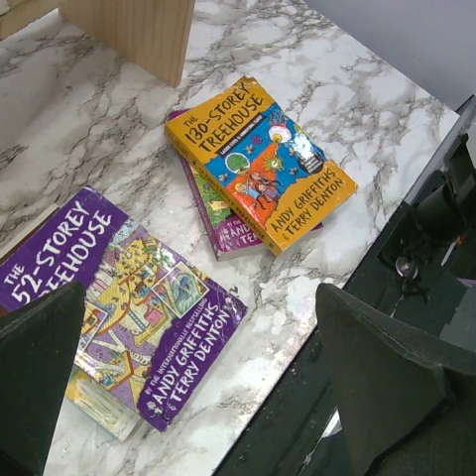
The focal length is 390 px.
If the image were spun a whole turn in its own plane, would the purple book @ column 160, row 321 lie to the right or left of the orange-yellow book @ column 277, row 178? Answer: left
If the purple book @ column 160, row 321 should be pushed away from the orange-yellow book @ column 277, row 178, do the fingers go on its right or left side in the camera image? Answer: right
